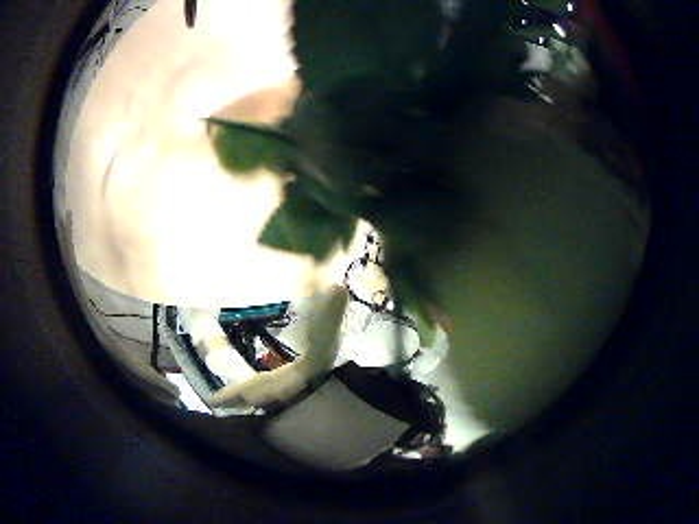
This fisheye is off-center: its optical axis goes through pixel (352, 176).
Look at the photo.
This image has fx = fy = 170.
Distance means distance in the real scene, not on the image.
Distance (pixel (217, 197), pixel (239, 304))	324 millimeters
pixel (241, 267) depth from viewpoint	333 millimeters
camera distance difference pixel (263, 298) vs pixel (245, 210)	64 millimeters
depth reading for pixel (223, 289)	290 millimeters
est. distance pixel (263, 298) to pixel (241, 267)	159 millimeters
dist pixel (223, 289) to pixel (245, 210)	224 millimeters
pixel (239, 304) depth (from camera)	324 millimeters
